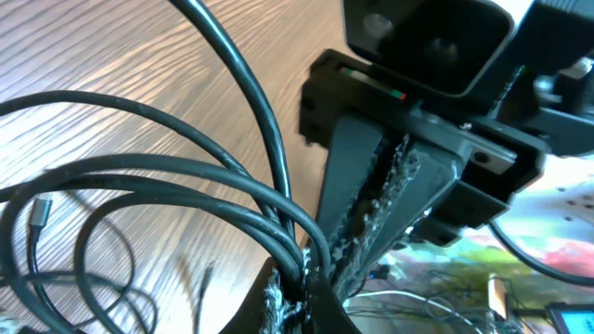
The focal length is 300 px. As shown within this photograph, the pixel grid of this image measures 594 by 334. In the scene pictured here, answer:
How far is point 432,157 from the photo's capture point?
11.1cm

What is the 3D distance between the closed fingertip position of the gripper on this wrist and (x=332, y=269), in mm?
19

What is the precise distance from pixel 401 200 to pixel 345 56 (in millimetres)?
69

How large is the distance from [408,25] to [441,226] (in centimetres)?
10.4

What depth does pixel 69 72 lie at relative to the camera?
0.291 meters

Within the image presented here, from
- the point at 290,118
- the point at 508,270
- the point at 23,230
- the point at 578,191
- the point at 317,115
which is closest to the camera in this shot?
the point at 317,115

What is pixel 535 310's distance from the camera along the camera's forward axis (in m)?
1.278

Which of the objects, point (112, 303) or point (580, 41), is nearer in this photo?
point (580, 41)

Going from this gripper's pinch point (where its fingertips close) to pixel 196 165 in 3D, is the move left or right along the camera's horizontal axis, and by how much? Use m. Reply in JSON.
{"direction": "left", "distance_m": 0.024}

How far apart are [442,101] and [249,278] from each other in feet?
1.136

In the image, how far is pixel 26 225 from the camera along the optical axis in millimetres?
246

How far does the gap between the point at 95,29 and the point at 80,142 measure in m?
0.126

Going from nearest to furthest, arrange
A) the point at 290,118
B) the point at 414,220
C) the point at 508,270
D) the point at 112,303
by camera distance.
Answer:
the point at 414,220 < the point at 112,303 < the point at 290,118 < the point at 508,270

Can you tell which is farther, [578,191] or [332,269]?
[578,191]

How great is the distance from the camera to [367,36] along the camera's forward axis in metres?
0.096

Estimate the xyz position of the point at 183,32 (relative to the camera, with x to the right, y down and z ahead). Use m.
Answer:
(-0.150, -0.176, 0.393)

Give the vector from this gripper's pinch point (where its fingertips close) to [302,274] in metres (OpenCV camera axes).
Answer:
(0.002, -0.004, -0.013)

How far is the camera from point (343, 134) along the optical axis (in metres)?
0.118

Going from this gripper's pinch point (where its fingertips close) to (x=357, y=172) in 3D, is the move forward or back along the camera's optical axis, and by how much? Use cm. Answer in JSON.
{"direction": "forward", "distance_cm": 1.8}

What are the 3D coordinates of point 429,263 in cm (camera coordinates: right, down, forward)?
(64.2, 46.7, 146.8)

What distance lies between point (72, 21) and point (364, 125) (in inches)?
13.32

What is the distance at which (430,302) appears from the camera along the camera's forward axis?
1240mm

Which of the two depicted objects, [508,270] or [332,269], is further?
[508,270]

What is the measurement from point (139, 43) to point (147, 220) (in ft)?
0.669

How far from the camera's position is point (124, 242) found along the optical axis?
0.976 ft

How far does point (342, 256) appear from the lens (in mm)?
110

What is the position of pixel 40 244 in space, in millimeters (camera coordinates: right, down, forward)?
(-217, 65, 251)
